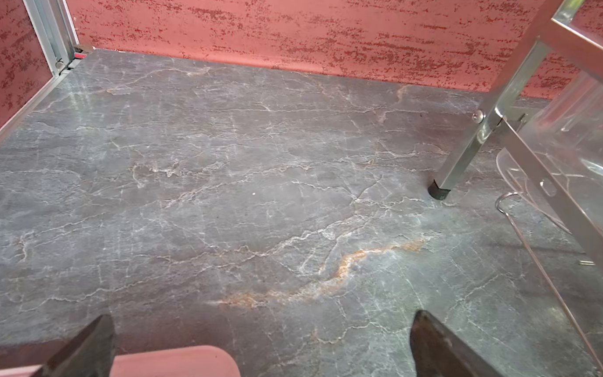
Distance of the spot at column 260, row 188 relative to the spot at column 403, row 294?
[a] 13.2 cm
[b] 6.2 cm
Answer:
a
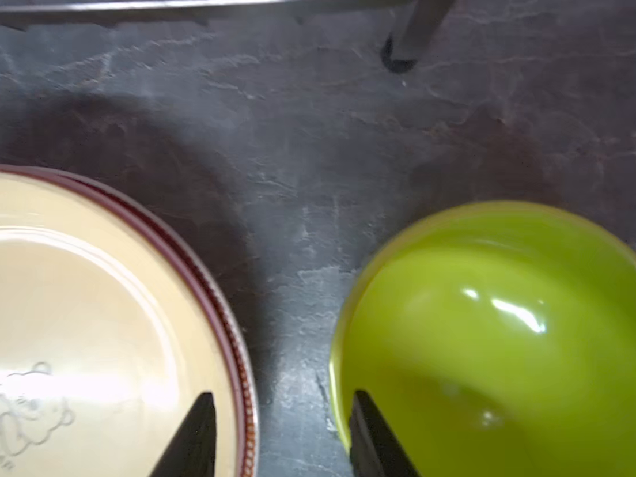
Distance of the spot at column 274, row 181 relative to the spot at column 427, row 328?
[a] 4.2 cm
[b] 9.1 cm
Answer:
b
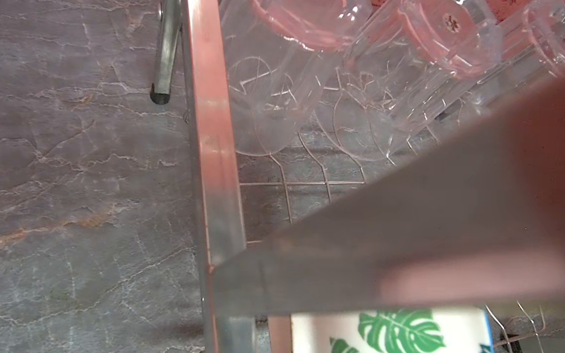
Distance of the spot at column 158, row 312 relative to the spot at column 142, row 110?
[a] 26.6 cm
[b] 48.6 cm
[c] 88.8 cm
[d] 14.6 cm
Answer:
d
